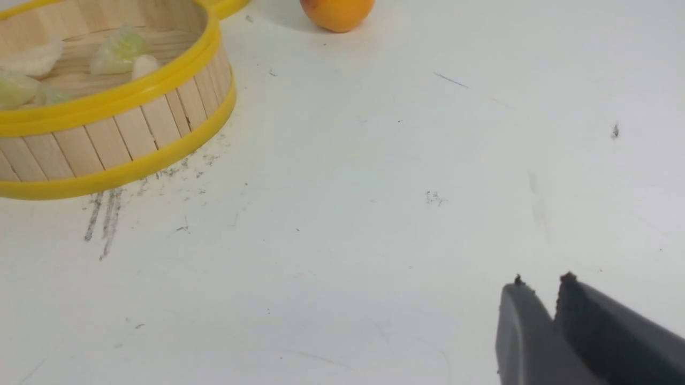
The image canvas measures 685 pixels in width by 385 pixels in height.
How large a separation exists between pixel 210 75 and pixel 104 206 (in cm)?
12.0

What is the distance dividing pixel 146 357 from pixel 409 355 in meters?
0.131

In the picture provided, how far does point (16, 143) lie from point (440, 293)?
0.275 m

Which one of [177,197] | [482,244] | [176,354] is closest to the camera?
[176,354]

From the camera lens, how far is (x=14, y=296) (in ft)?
0.905

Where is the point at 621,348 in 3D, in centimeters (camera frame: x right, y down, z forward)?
(4.6, 2.5, 8.3)

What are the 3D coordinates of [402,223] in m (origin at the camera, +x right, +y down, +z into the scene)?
(0.031, 0.014, 0.303)

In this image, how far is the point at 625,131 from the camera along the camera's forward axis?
36.1 centimetres

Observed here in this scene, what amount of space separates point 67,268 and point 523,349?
0.287 metres

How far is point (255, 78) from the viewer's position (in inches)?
17.78

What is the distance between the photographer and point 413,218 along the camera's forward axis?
0.306 meters

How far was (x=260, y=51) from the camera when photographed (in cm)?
49.2

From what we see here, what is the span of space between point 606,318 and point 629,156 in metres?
0.291

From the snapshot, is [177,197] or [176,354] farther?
[177,197]

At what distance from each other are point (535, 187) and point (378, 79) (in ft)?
0.603

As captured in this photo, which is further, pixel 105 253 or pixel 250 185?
pixel 250 185

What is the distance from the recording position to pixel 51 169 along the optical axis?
322 mm

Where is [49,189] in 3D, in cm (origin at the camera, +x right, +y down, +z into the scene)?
(-20.6, -0.8, 33.1)

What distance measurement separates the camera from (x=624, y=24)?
49.4 cm

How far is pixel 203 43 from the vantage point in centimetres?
35.3

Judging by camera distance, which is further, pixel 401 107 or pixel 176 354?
pixel 401 107

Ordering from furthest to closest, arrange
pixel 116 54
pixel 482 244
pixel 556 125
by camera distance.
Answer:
pixel 116 54
pixel 556 125
pixel 482 244

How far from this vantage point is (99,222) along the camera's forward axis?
318mm
